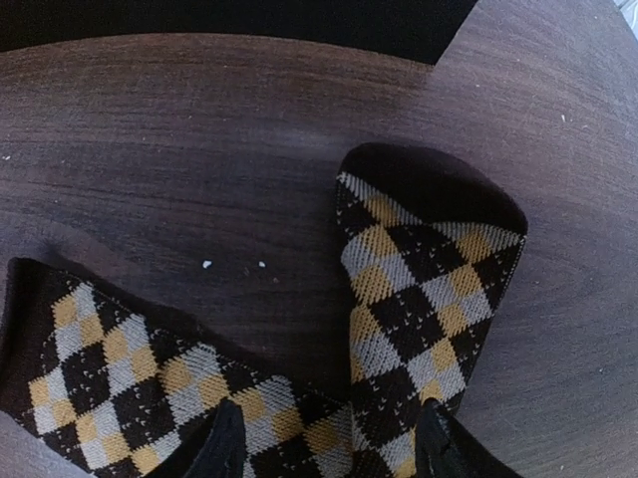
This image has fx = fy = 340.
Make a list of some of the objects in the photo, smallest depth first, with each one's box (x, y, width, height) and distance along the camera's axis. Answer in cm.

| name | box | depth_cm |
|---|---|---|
| argyle sock | [0, 260, 351, 218] | 10.3 |
| argyle sock | [337, 144, 189, 334] | 12.8 |

